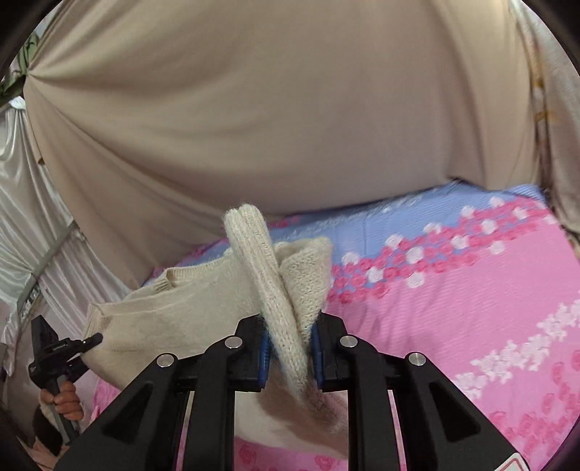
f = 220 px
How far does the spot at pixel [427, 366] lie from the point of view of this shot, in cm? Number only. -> 6.1
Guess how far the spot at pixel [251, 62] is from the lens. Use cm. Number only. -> 28.3
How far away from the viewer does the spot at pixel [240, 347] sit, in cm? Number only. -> 8.0
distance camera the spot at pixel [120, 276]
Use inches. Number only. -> 30.1
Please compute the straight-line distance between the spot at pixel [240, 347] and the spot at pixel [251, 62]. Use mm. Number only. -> 408
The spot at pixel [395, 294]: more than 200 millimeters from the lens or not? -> yep
